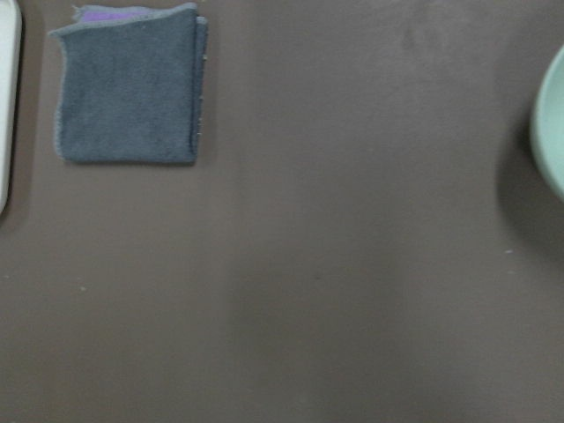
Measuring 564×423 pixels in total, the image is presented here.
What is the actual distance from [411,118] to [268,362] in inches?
8.29

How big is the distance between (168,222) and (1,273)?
6.67 inches

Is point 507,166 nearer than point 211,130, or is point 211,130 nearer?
point 507,166

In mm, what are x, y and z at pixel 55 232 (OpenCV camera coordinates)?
(-198, 19, 354)

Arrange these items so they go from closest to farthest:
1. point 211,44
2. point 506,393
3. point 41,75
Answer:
1. point 506,393
2. point 211,44
3. point 41,75

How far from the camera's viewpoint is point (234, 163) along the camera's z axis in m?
0.322

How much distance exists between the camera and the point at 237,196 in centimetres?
32.0

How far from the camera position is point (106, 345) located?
34.0 centimetres

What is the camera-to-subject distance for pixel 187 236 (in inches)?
12.92

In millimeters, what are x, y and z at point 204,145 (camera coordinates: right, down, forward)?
(-63, -52, 328)

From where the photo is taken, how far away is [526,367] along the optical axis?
274mm

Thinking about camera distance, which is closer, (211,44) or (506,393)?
(506,393)

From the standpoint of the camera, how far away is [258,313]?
0.314 metres

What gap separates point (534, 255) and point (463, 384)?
10.1 cm

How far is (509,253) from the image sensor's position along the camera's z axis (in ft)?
0.913

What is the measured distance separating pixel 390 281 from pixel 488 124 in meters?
0.129

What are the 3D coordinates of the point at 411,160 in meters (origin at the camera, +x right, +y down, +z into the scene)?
(0.093, -0.036, 0.294)

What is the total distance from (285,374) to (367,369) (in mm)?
61

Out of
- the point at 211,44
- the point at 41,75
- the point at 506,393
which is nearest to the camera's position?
the point at 506,393

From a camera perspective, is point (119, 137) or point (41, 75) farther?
point (41, 75)

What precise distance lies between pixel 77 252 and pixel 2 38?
8.11 inches

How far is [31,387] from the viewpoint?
0.353 metres

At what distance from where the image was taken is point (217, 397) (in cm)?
31.9
